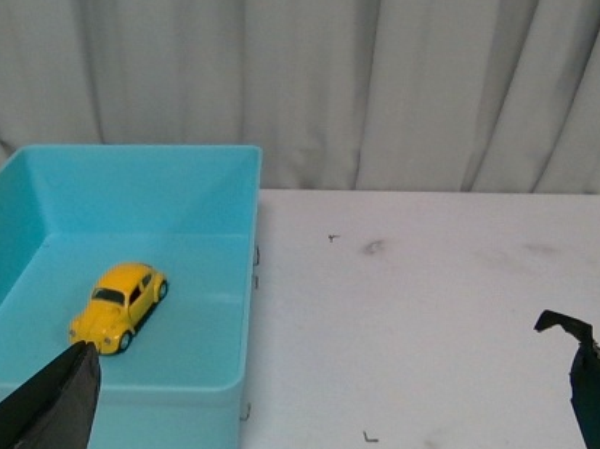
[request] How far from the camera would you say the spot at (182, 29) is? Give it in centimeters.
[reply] 56.8 centimeters
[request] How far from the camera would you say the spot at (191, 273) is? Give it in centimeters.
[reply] 54.9 centimeters
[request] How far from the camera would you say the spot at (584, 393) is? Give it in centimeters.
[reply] 9.9 centimeters
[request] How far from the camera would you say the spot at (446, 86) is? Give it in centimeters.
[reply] 60.4 centimeters
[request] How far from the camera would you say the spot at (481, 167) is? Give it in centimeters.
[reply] 65.4 centimeters
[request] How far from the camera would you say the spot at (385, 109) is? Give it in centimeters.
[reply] 61.1 centimeters
